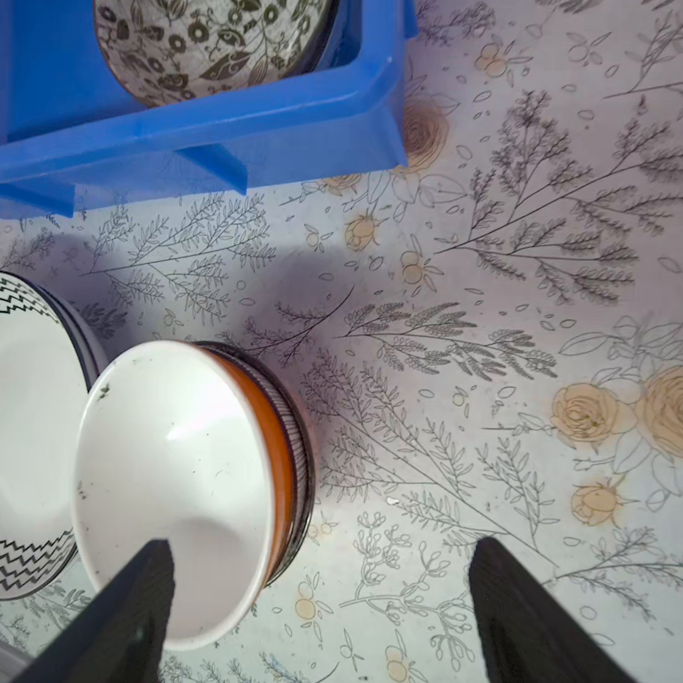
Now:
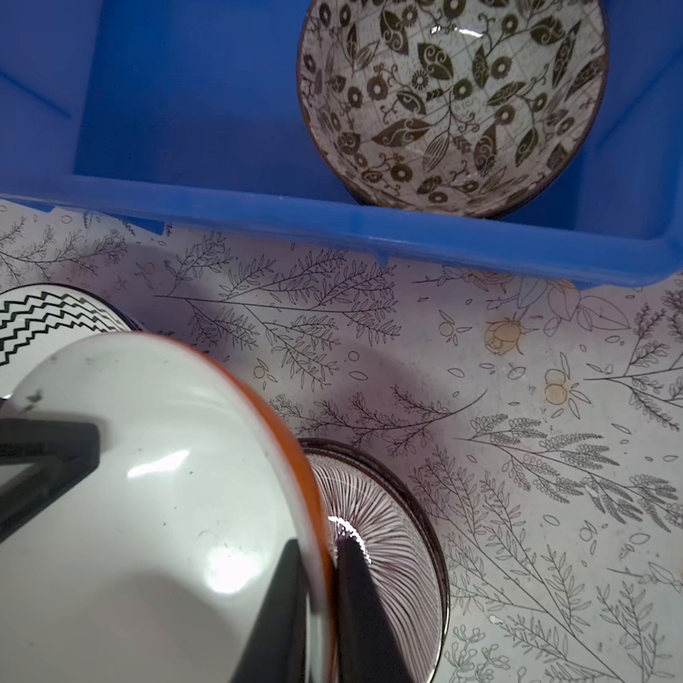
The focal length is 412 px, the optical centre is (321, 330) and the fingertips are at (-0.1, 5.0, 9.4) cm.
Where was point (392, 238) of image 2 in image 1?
[166, 130]
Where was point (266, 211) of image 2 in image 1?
[79, 139]
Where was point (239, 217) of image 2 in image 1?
[62, 148]
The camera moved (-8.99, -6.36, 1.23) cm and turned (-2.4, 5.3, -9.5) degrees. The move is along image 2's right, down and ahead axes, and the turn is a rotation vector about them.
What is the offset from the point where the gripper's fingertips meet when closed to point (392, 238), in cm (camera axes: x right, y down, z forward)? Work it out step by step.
In image 1: (166, 130)
Lens distortion: small
Without the rotation = (166, 130) rotated by (2.4, -5.3, 9.5) degrees = (156, 73)
Parallax in x = 156 − 392 = -236 px
Pixels from centre = 156 − 321 = -165 px
Depth = (focal length × move right − pixels from centre × move ahead) ÷ parallax = (412 × (-8.99) − (-165) × 1.23) ÷ (-236) = (-3703.88 − (-202.95)) ÷ (-236) = -3500.93 ÷ (-236) = 14.8 cm
Right of the camera ≈ 2.5 cm
Down from the camera ≈ -3.1 cm
From the fingertips = (right, down, depth) − fingertips = (2.5, -3.1, 14.8) − (-0.1, 5.0, 9.4) = (2.6, -8.1, 5.4) cm
Is that point where the fingertips would close? no
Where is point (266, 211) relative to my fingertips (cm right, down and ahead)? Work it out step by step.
In image 1: (79, 139)
Lens distortion: small
Without the rotation = (79, 139) rotated by (2.4, -5.3, 9.5) degrees = (59, 61)
Parallax in x = 59 − 266 = -207 px
Pixels from centre = 59 − 321 = -262 px
Depth = (focal length × move right − pixels from centre × move ahead) ÷ parallax = (412 × (-8.99) − (-262) × 1.23) ÷ (-207) = (-3703.88 − (-322.26)) ÷ (-207) = -3381.62 ÷ (-207) = 16.3 cm
Right of the camera ≈ -2.2 cm
Down from the camera ≈ -4.4 cm
From the fingertips = (right, down, depth) − fingertips = (-2.2, -4.4, 16.3) − (-0.1, 5.0, 9.4) = (-2.1, -9.4, 6.9) cm
Is that point where the fingertips would close? no
